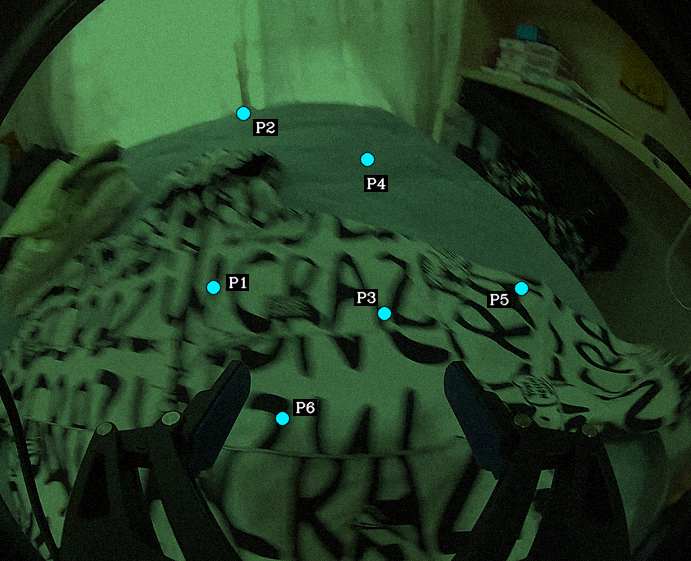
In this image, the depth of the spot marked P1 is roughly 25.5 cm.
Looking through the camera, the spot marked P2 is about 69.4 cm away.
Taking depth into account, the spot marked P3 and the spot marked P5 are 17.9 cm apart.
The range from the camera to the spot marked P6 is 17.8 cm.
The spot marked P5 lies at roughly 26.9 cm from the camera.
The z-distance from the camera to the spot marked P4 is 45.4 cm.
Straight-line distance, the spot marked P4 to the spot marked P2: 57.5 cm.
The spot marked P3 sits 24.4 cm from the camera.
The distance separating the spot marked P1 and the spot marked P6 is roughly 15.5 cm.
